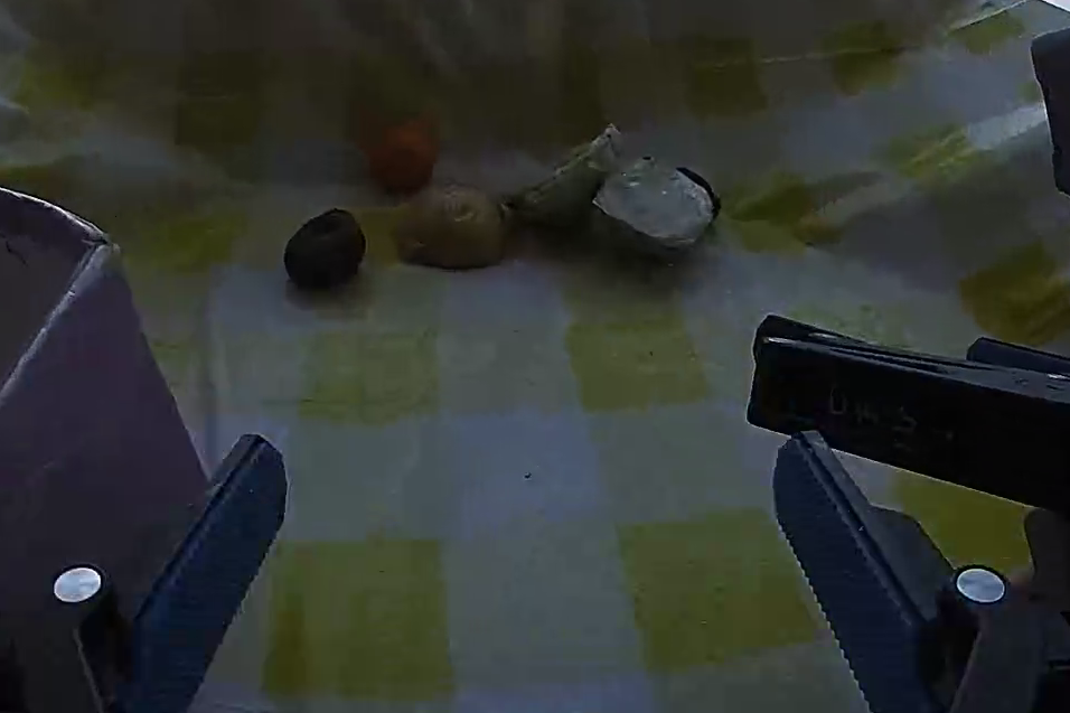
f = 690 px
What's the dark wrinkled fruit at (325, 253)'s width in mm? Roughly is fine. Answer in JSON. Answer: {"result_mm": 42}
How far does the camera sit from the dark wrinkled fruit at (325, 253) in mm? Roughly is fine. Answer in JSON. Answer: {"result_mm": 320}
